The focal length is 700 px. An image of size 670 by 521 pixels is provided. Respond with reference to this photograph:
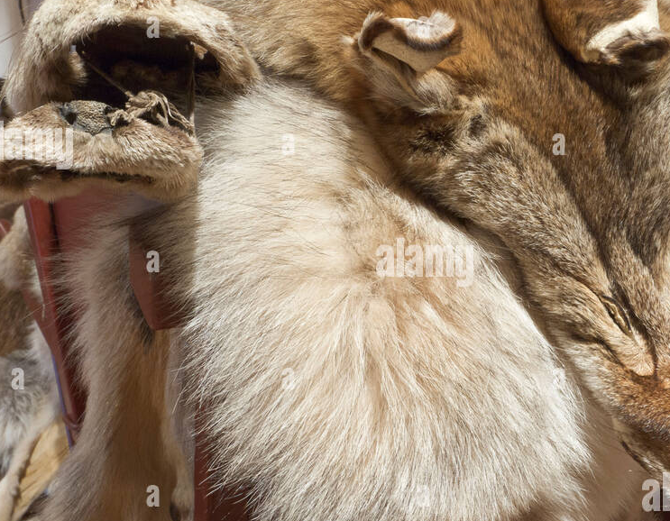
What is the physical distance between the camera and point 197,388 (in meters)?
0.64

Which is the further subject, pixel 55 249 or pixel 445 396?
pixel 55 249

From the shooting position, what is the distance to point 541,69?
572mm

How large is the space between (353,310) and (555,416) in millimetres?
209

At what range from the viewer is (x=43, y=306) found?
102cm

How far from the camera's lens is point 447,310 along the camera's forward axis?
58cm

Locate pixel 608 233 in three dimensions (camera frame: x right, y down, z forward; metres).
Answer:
(0.23, -0.02, 0.57)

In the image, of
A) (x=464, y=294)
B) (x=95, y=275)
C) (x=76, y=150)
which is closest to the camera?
(x=76, y=150)

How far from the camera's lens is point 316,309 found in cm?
57

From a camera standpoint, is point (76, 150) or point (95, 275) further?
point (95, 275)

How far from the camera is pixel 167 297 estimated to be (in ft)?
2.05

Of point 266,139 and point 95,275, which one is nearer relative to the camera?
point 266,139

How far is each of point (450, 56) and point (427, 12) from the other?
0.19ft

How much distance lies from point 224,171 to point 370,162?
0.12 meters

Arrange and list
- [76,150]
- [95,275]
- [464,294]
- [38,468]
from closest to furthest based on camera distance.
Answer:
1. [76,150]
2. [464,294]
3. [95,275]
4. [38,468]

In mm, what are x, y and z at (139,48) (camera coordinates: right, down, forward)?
(-145, -159, 566)

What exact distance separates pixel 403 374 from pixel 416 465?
75 mm

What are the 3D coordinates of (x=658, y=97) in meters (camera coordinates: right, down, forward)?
(0.28, -0.14, 0.59)

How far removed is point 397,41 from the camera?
1.70 feet

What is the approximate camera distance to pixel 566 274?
22.6 inches

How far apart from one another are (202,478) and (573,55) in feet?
1.79

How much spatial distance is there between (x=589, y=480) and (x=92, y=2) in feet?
1.97

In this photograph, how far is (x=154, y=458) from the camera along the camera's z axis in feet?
2.78
